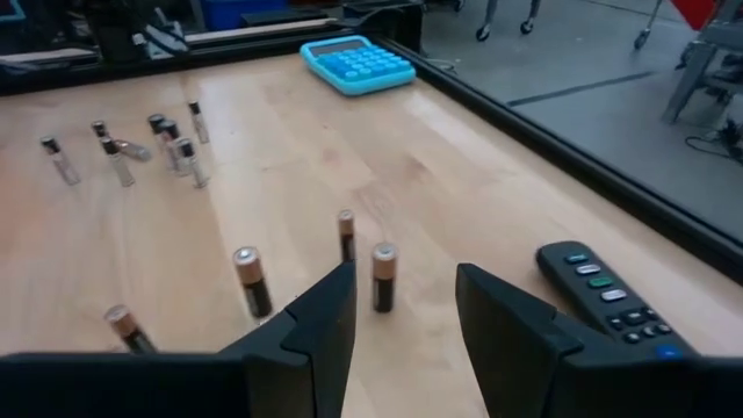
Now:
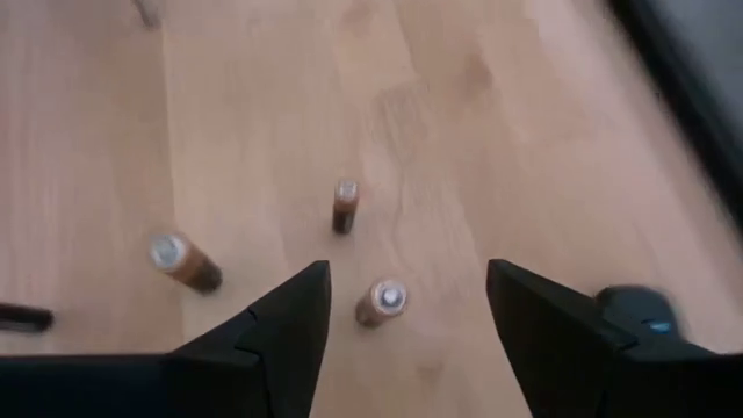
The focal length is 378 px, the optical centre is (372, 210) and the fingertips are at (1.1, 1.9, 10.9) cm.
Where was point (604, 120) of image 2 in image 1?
[506, 172]
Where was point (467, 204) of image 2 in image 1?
[430, 232]
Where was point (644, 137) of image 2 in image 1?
[536, 175]
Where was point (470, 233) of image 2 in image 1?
[439, 246]
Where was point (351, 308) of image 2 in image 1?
[367, 305]
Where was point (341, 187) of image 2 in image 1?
[342, 214]
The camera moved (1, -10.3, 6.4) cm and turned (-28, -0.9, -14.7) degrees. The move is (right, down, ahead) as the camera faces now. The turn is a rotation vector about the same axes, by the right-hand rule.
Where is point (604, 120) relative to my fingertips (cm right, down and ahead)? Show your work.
Match in image 1: (506, 172)
Lens distortion: small
Without the rotation = (506, 172) rotated by (28, 0.9, 14.7) degrees = (568, 6)
Disparity in y = 6 - 120 = -114 px
Pixels from centre = 6 - 210 = -204 px
Depth = (focal length * move down - pixels from centre * move ahead) / disparity = (378 * (-10.3) - (-204) * 6.4) / (-114) = (-3893.4 - (-1305.6)) / (-114) = -2587.8 / (-114) = 22.7 cm
Right of the camera ≈ 14.1 cm
Down from the camera ≈ -5.5 cm
Offset = (right, down, depth) - fingertips = (14.1, -5.5, 22.7) - (1.1, 1.9, 10.9) = (13.0, -7.4, 11.8) cm
Between the fingers? no
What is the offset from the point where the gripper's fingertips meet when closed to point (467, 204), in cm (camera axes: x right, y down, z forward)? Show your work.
Match in image 1: (430, 232)
Lens distortion: small
Without the rotation = (430, 232) rotated by (28, 0.9, 14.7) degrees = (459, 56)
Disparity in y = 56 - 204 = -148 px
Pixels from centre = 56 - 210 = -154 px
Depth = (focal length * move down - pixels from centre * move ahead) / disparity = (378 * (-10.3) - (-154) * 6.4) / (-148) = (-3893.4 - (-985.6)) / (-148) = -2907.8 / (-148) = 19.6 cm
Right of the camera = (x - centre x) * depth / focal length = (467 - 372) * 19.6 / 378 = 4.9 cm
Down from the camera = (y - centre y) * depth / focal length = (204 - 210) * 19.6 / 378 = -0.3 cm
Offset = (right, down, depth) - fingertips = (4.9, -0.3, 19.6) - (1.1, 1.9, 10.9) = (3.8, -2.2, 8.7) cm
Between the fingers? no
